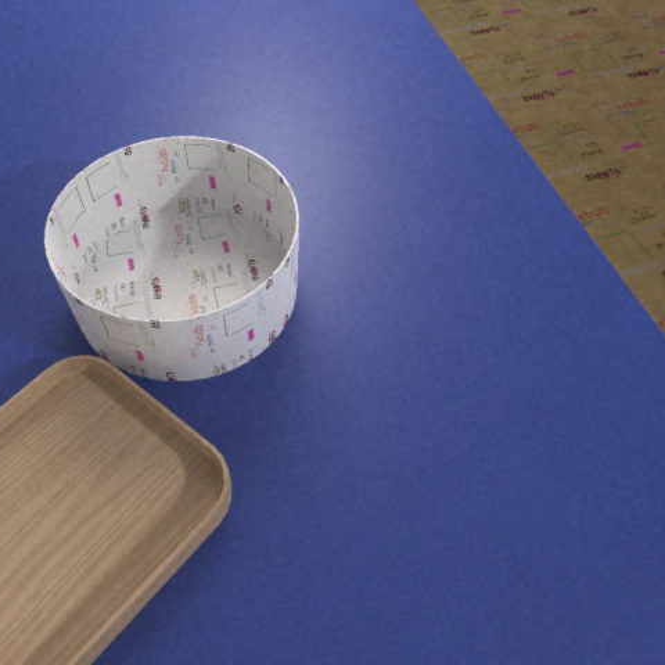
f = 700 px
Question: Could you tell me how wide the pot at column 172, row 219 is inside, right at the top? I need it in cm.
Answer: 15.3 centimetres

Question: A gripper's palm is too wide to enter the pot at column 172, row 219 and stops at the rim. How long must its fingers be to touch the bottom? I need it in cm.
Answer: 6.4 centimetres

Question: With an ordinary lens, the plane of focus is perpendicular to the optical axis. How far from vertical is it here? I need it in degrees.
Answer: 55 deg

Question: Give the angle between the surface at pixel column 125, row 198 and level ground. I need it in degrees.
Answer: 89 deg

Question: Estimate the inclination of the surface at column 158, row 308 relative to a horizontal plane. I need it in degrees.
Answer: 0 deg

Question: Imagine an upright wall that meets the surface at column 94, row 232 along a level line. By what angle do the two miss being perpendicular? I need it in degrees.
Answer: 88 deg

